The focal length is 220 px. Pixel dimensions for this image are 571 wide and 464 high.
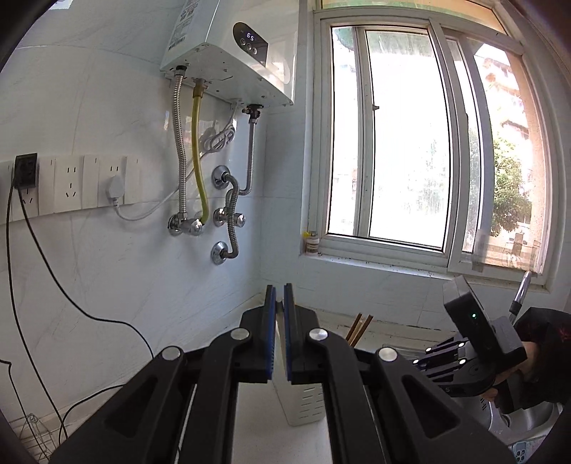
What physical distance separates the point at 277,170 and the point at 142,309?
57.8 cm

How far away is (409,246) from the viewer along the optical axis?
641mm

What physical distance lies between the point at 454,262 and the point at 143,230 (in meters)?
0.849

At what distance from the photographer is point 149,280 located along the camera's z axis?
1.297 feet

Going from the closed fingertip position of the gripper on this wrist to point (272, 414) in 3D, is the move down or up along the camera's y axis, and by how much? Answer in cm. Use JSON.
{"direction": "down", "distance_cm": 31.9}

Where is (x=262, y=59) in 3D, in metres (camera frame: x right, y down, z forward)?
(-0.041, -0.375, 0.342)

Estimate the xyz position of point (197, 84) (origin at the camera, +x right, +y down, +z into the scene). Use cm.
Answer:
(-17.9, -32.7, 35.1)

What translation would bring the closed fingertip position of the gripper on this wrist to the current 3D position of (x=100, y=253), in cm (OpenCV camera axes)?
(-32.1, -1.1, 15.8)

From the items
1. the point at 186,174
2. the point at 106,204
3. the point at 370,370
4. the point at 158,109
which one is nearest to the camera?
the point at 370,370

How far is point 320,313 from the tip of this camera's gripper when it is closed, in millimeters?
642

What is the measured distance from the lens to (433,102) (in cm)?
52.1

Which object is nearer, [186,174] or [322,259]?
[186,174]

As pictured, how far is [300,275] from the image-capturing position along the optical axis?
74.0 centimetres

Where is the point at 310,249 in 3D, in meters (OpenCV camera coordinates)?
(0.095, 0.032, 0.738)

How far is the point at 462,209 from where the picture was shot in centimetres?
50.9

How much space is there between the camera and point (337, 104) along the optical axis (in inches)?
26.61

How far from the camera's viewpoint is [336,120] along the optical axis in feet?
2.267

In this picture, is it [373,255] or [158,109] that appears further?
[373,255]

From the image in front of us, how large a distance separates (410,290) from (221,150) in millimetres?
664

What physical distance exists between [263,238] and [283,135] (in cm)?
36.9

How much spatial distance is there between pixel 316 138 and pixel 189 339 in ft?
2.441

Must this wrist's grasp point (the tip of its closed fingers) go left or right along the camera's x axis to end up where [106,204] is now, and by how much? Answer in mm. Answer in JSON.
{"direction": "left", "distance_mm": 301}

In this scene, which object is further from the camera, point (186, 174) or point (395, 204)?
point (395, 204)

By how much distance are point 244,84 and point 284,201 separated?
15.90 inches

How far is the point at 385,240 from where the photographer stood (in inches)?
27.21

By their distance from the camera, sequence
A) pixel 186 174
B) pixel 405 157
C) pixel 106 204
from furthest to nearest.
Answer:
pixel 405 157, pixel 186 174, pixel 106 204

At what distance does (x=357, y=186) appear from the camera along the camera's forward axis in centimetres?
71.0
